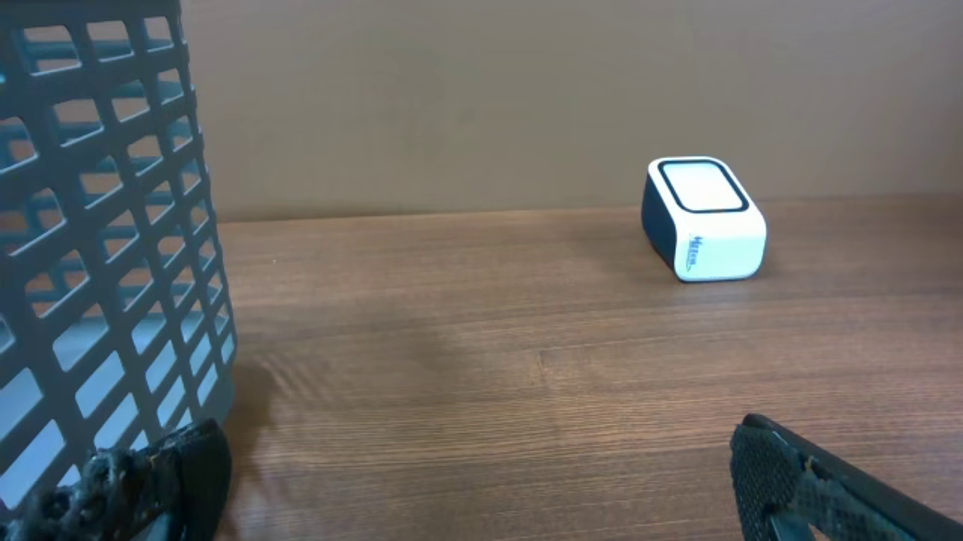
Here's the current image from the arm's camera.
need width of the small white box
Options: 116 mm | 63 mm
116 mm
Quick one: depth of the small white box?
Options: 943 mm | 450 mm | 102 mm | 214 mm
450 mm
